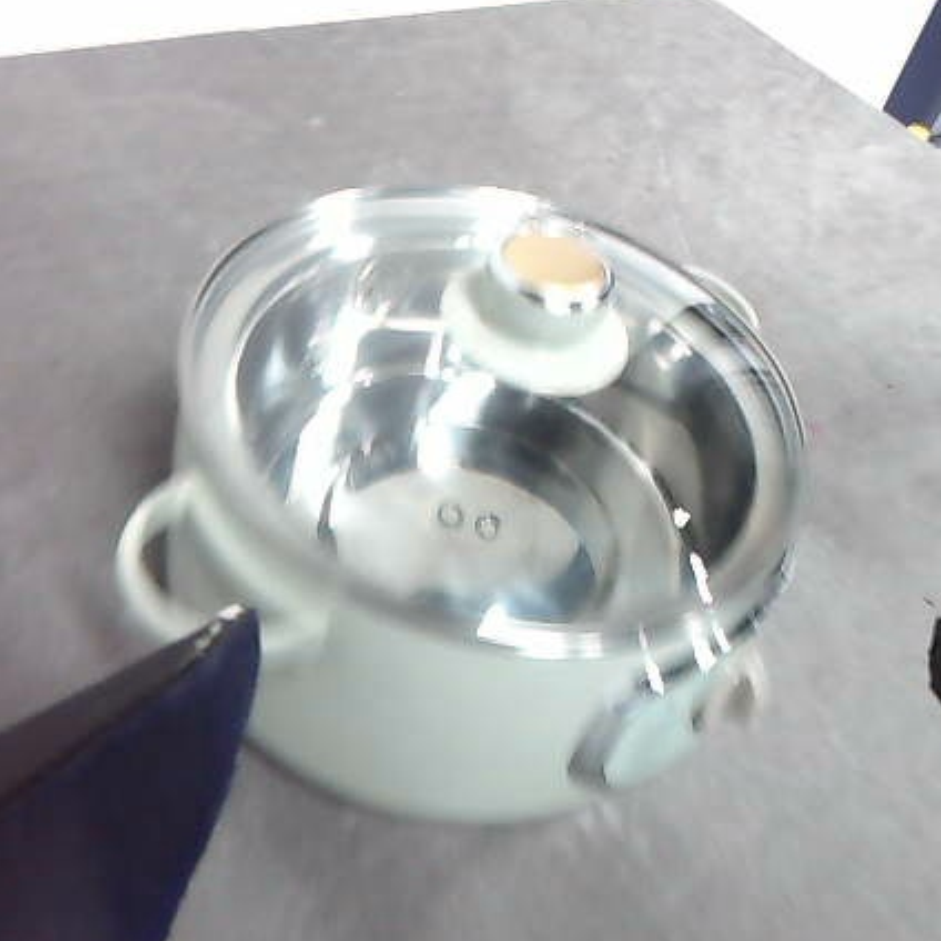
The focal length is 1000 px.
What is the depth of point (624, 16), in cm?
102.8
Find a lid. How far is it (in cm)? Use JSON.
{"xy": [578, 456], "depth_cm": 51.0}
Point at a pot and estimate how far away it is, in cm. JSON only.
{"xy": [489, 444], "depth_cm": 50.1}
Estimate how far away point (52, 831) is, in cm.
8.9
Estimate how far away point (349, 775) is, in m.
0.370
